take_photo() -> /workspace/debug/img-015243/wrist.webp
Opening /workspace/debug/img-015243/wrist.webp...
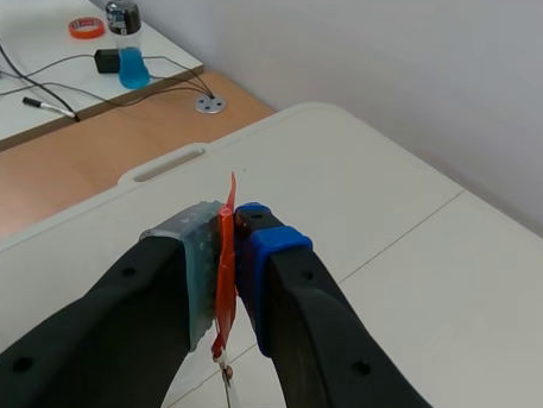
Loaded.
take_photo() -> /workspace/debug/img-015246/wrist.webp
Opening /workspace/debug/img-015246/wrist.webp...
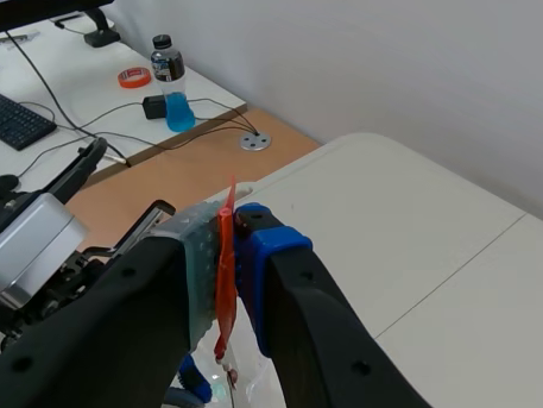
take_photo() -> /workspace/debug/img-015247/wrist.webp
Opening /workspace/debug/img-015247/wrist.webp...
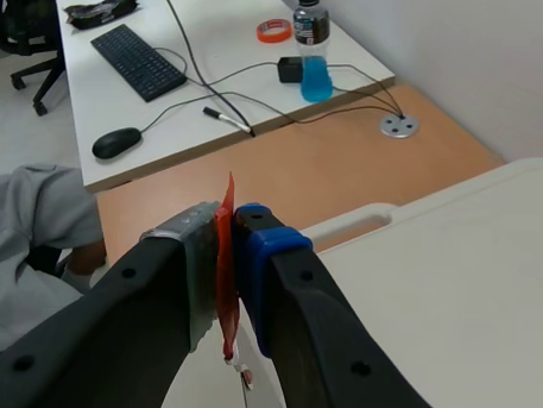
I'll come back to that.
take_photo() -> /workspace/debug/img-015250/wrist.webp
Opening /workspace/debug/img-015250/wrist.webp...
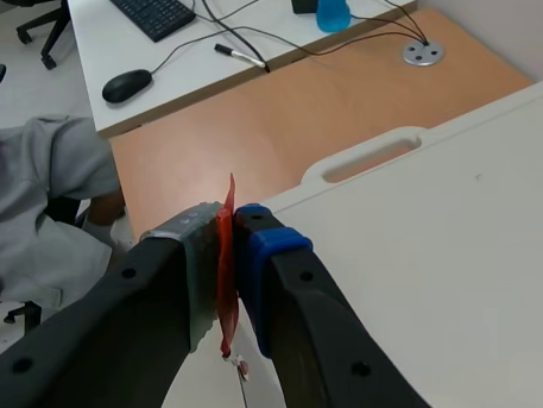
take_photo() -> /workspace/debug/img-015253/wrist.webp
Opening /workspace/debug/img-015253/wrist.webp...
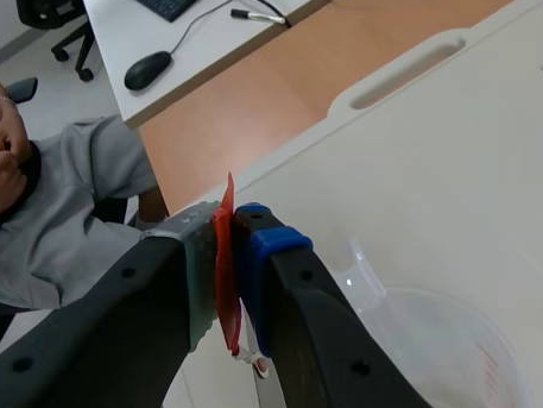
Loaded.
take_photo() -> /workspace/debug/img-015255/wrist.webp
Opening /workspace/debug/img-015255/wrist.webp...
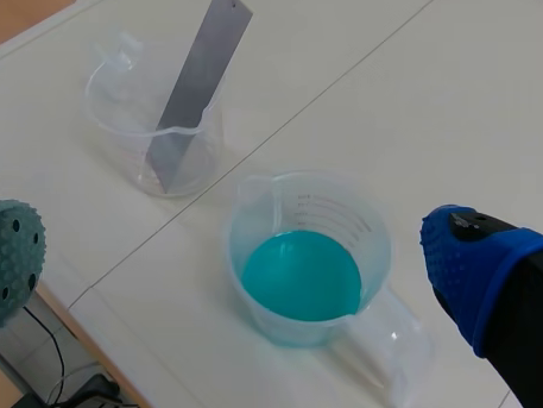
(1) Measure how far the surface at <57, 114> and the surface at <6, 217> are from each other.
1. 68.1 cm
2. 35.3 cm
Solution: 2.
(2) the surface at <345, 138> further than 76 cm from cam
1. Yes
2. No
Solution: 2.
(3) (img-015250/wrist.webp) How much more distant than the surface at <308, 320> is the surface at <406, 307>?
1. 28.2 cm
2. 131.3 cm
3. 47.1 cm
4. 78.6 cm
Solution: 1.
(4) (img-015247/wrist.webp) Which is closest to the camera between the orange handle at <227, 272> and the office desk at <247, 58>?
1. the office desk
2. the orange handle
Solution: 2.
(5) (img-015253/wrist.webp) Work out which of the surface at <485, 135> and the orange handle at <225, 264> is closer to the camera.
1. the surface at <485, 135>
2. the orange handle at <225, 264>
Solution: 2.
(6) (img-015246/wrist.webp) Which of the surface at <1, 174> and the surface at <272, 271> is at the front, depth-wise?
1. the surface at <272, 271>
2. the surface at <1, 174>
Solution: 1.
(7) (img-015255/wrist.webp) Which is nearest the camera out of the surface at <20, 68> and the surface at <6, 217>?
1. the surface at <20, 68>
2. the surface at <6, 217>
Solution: 2.
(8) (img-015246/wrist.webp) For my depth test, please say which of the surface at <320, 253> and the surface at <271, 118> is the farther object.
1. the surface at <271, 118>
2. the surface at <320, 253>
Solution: 1.
